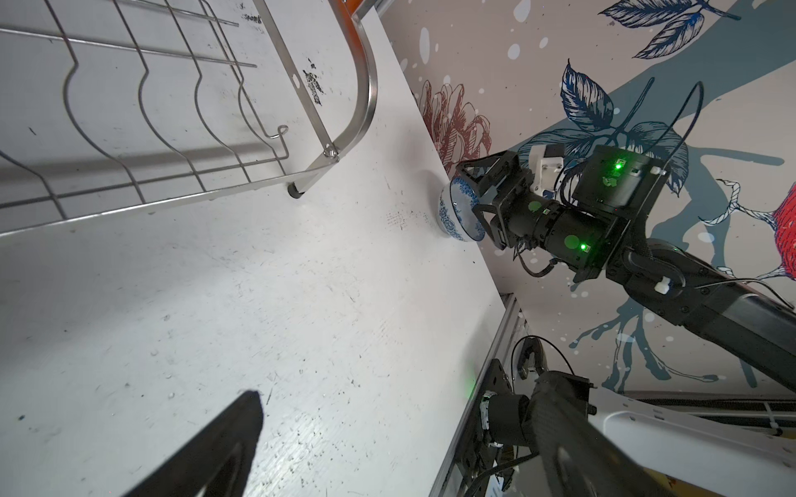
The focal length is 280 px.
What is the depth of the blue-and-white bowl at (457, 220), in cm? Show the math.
True span ≈ 9.8 cm
Edge pixels: (452, 180), (464, 240)
Span in the image = √((464 - 452)² + (240 - 180)²) = 61 px
Distance = focal length · true span / span in the image = 280 · 9.8 / 61 = 45.0 cm
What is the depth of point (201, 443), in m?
0.07
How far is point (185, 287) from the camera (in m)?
0.21
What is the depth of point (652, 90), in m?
0.45
